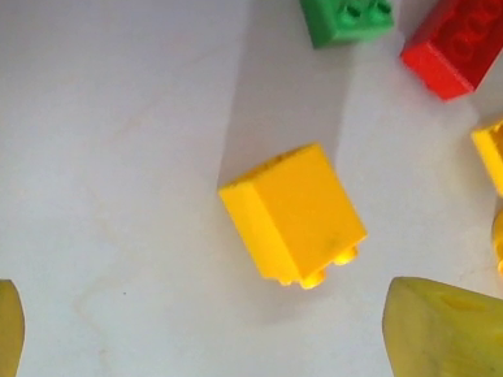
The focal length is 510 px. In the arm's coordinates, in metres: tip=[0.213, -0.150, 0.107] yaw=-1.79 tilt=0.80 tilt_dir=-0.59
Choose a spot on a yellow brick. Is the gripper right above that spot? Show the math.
Yellow brick: pixel (294, 215)
Going straight down, the gripper lands at: (110, 286)
Error right in the image ≈ 0.055 m
Error up in the image ≈ 0.023 m
Image right, in the arm's axes = (cos(yaw), sin(yaw)) = (cos(-1.79), sin(-1.79)) = (-0.217, -0.976)
Image up, in the arm's axes = (-sin(yaw), cos(yaw)) = (0.976, -0.217)
Move = error right × image right + error up × image up = 0.055 × (-0.217, -0.976) + 0.023 × (0.976, -0.217) = (0.011, -0.059) m
New position = tip + move = (0.213, -0.150) + (0.011, -0.059) = (0.224, -0.209) m
Length of the move = √(0.011² + (-0.059)²) = 0.060 m
Lined up (within 0.02 m)? 0.060 ≥ 0.02, so no
